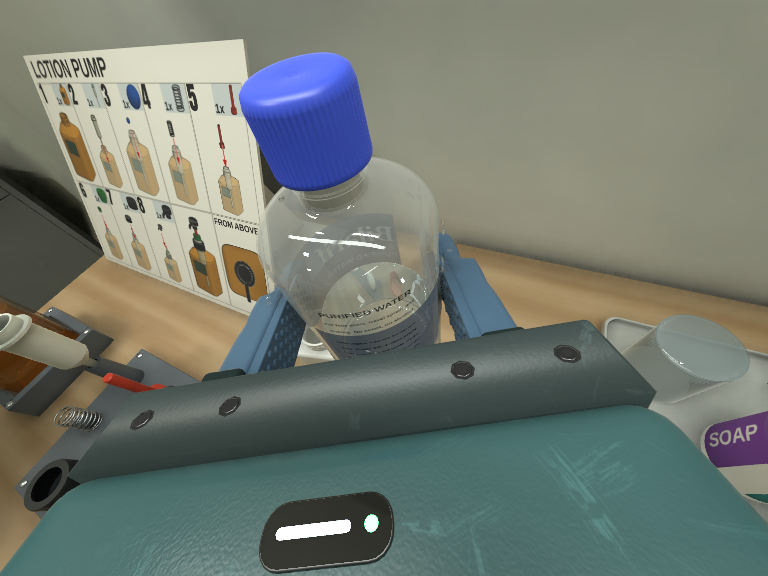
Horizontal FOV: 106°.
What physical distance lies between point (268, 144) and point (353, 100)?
0.86 inches

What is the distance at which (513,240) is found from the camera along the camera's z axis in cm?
38.1

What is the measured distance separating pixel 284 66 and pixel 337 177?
0.03 m

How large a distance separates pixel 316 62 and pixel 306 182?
0.087ft

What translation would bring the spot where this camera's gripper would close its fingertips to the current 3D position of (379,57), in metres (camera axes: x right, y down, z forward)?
(0.004, -0.206, 0.122)

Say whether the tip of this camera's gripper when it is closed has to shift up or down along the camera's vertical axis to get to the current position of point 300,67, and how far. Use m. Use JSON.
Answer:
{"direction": "up", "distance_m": 0.038}

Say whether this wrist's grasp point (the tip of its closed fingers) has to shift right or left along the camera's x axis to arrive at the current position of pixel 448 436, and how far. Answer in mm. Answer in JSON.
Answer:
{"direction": "right", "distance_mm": 19}

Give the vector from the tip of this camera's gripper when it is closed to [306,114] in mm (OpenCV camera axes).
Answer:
(-8, -23, -92)

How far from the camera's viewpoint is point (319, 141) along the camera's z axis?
65mm

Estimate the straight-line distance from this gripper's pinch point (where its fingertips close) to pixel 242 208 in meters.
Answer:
0.24

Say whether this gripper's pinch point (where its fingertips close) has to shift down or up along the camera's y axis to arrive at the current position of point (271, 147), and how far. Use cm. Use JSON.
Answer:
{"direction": "up", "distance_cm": 2.0}

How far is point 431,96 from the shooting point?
0.28m

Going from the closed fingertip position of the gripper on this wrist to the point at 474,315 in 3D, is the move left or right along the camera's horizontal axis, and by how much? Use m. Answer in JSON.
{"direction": "right", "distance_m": 0.036}

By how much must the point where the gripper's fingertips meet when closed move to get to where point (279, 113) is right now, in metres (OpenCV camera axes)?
(-0.014, -0.023, -0.092)

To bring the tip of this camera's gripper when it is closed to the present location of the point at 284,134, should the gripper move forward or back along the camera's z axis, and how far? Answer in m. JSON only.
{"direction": "back", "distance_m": 0.089}

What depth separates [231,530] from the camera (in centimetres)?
4.3

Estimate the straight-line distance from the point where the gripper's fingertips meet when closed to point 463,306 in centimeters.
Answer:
6.9

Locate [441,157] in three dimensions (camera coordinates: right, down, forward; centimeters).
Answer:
(6.6, -14.9, 32.9)

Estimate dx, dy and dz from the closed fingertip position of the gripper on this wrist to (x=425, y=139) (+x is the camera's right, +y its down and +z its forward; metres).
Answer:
(0.054, -0.152, 0.168)

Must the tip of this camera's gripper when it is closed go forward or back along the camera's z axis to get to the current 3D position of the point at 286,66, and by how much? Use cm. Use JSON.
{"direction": "back", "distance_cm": 8.3}
